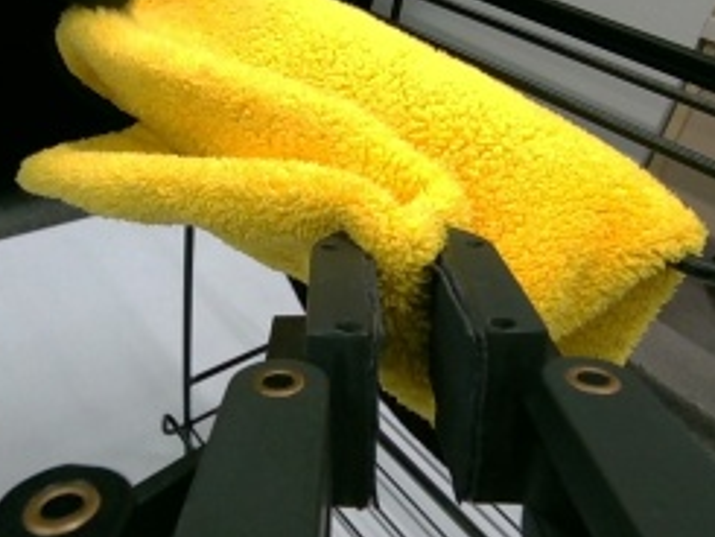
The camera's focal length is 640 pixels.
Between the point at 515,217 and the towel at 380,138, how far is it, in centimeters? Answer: They're about 2.9cm apart.
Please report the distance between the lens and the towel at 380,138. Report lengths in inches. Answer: I'd estimate 4.8in.
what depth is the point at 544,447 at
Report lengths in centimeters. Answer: Roughly 6.8cm from the viewpoint.
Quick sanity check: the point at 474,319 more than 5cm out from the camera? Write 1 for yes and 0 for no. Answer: 1
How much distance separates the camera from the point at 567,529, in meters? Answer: Maybe 0.066m.
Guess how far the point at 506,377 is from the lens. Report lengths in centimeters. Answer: Roughly 7.3cm.
